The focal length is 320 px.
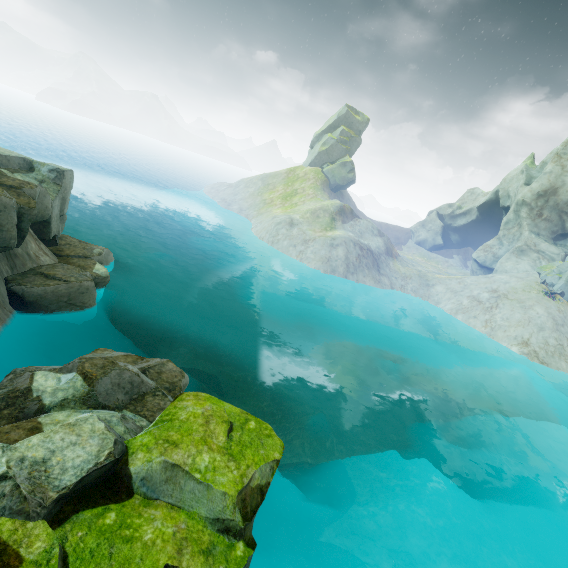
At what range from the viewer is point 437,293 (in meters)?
45.0

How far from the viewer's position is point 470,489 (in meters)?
18.2

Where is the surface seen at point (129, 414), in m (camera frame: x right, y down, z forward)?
(-4.87, 4.10, 9.88)

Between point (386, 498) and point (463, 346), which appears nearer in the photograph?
point (386, 498)

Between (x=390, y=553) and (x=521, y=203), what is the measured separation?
5571 cm

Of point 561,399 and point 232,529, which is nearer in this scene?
point 232,529

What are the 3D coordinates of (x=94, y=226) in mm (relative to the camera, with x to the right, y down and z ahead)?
(-31046, -9417, 51661)

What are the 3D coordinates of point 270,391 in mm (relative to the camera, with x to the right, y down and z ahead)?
(-1103, 8502, 25180)

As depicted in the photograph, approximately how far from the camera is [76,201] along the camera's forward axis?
176ft

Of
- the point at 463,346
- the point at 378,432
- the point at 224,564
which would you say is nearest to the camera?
the point at 224,564

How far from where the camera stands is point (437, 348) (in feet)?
115

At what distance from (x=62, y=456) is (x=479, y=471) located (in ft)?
73.4

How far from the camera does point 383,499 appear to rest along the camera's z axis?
13453 mm

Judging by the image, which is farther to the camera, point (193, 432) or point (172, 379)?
point (172, 379)

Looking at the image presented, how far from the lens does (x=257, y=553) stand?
377 inches

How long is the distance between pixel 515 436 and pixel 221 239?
148 feet

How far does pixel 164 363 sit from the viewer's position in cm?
1350

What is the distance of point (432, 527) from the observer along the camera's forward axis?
39.6 ft

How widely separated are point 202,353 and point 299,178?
4603 centimetres

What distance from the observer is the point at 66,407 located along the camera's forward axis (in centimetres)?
896

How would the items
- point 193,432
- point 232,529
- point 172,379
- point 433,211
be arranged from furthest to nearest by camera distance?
point 433,211, point 172,379, point 193,432, point 232,529

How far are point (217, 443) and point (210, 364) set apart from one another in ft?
62.4

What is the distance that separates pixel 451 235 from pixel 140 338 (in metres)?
65.2
